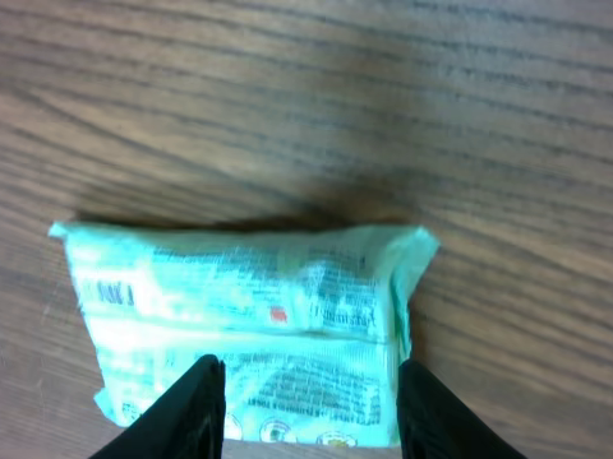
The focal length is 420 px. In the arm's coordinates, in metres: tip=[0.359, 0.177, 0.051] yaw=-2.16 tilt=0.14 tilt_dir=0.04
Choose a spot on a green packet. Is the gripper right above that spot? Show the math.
Green packet: at (284, 301)
Spot straight below the gripper: (330, 311)
Gap right in the picture: about -0.014 m
Gap up in the picture: about 0.001 m
Picture right, in the arm's axes = (cos(yaw), sin(yaw)) = (cos(-2.16), sin(-2.16)) = (-0.556, -0.831)
Picture up, in the arm's axes = (-sin(yaw), cos(yaw)) = (0.831, -0.556)
Move = gap right * picture right + gap up * picture up = -0.014 * (-0.556, -0.831) + 0.001 * (0.831, -0.556) = (0.009, 0.011) m
Goal = tip + move = (0.359, 0.177) + (0.009, 0.011) = (0.368, 0.188) m
Length of the move = sqrt(0.009^2 + 0.011^2) = 0.014 m
Lined up (within 0.02 m)? 0.014 < 0.02, so yes
